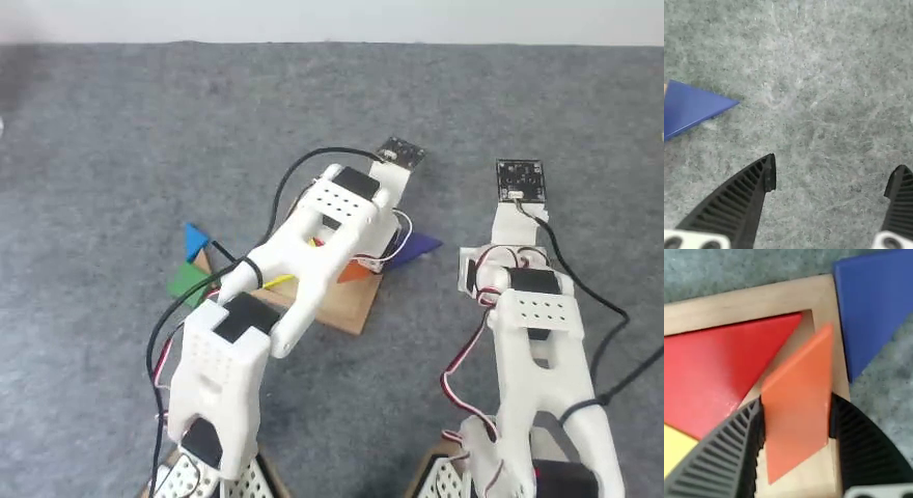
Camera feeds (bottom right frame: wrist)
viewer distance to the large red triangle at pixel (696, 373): 113 mm
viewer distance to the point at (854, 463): 86 mm
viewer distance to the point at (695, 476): 85 mm
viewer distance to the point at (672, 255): 91 mm
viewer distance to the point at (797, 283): 91 mm
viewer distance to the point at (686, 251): 90 mm
